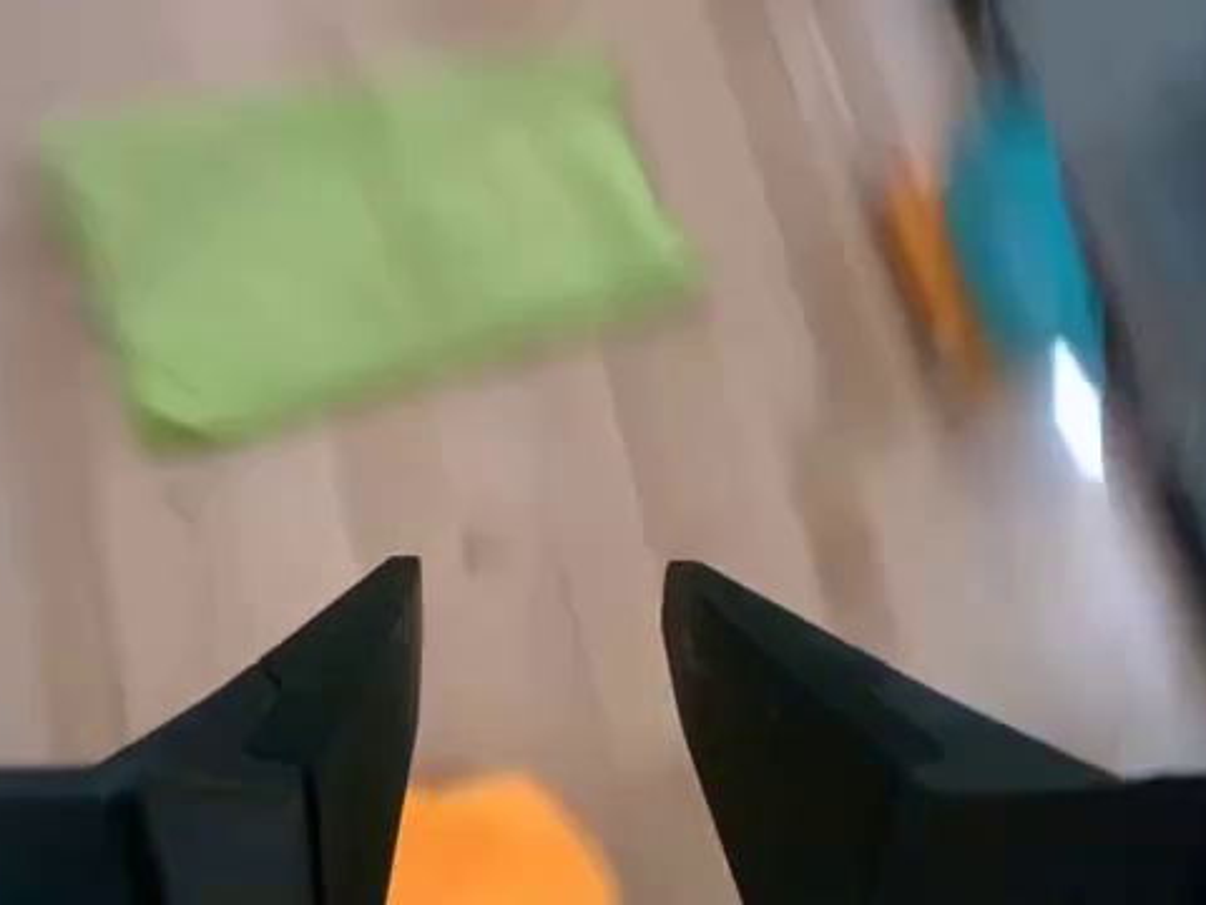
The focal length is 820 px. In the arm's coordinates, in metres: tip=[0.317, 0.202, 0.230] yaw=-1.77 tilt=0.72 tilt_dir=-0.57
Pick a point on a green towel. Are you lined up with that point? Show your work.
Green towel: pixel (340, 240)
Where the gripper would land if lowered vertically: (325, 671)
Gap right in the image ≈ -0.005 m
Gap up in the image ≈ 0.200 m
Image right, in the arm's axes = (cos(yaw), sin(yaw)) = (cos(-1.77), sin(-1.77)) = (-0.198, -0.980)
Image up, in the arm's axes = (-sin(yaw), cos(yaw)) = (0.980, -0.198)
Move = gap right × image right + gap up × image up = -0.005 × (-0.198, -0.980) + 0.200 × (0.980, -0.198) = (0.197, -0.035) m
Target = tip + move = (0.317, 0.202) + (0.197, -0.035) = (0.514, 0.167) m
Distance to move = √(0.197² + (-0.035)²) = 0.200 m
Lined up (within 0.02 m)? 0.200 ≥ 0.02, so no
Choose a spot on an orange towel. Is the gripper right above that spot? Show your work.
Orange towel: pixel (496, 850)
Where the gripper would land if lowered vertically: (325, 671)
Gap right in the image ≈ 0.062 m
Gap up in the image ≈ -0.066 m
Image right, in the arm's axes = (cos(yaw), sin(yaw)) = (cos(-1.77), sin(-1.77)) = (-0.198, -0.980)
Image up, in the arm's axes = (-sin(yaw), cos(yaw)) = (0.980, -0.198)
Move = gap right × image right + gap up × image up = 0.062 × (-0.198, -0.980) + (-0.066) × (0.980, -0.198) = (-0.077, -0.048) m
Target = tip + move = (0.317, 0.202) + (-0.077, -0.048) = (0.240, 0.154) m
Distance to move = √((-0.077)² + (-0.048)²) = 0.091 m
Lined up (within 0.02 m)? 0.091 ≥ 0.02, so no
